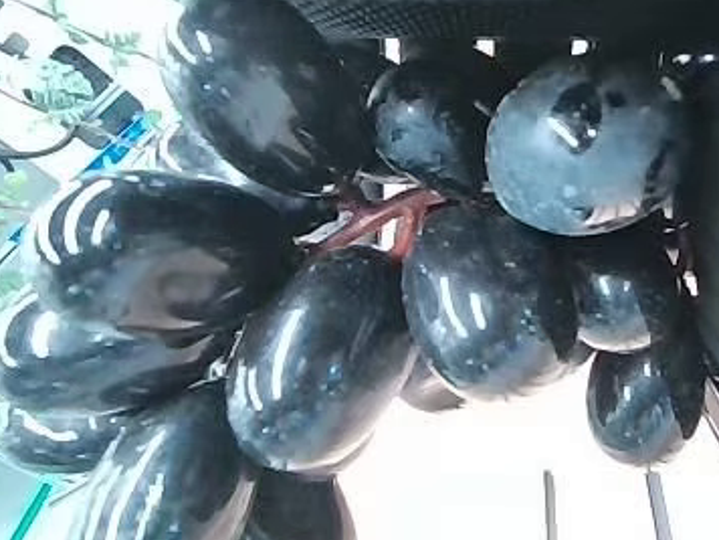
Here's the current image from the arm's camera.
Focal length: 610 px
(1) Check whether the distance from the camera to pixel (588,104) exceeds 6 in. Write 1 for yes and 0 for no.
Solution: 0
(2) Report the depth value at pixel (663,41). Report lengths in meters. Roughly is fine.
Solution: 0.06
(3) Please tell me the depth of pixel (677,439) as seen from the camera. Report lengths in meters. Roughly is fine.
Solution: 0.09
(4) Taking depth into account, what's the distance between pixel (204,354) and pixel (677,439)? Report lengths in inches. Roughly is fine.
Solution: 3
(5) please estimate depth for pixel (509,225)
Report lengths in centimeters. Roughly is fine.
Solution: 8
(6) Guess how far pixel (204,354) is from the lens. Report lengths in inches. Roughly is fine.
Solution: 3
